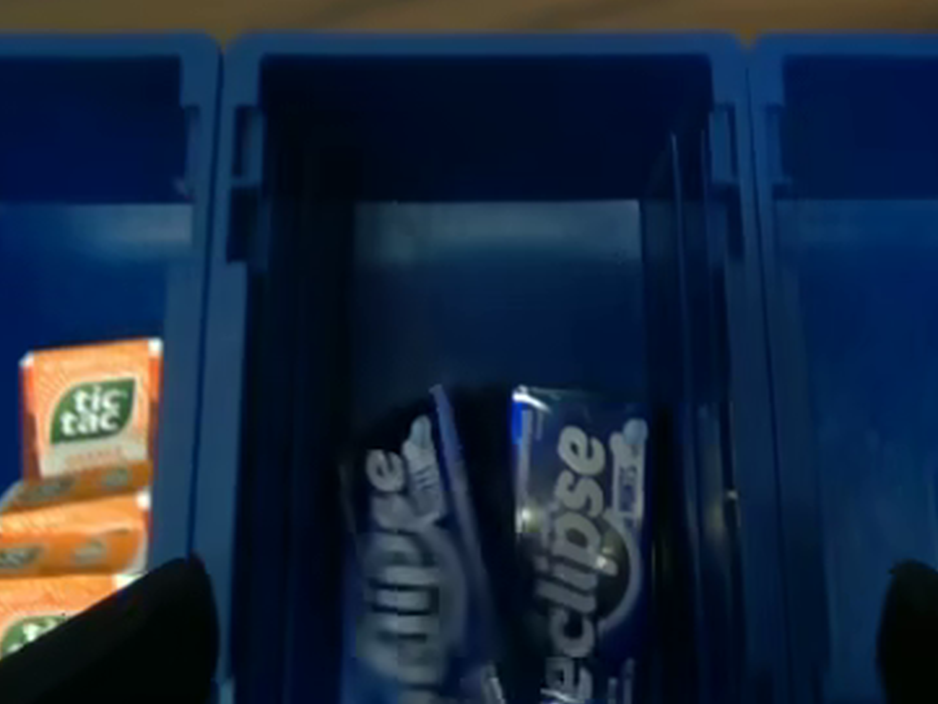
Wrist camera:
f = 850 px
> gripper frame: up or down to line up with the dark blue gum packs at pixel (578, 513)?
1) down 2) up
1
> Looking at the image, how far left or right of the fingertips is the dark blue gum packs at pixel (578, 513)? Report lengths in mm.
Right: 3 mm
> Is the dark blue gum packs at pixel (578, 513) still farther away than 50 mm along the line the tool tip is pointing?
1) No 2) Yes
2
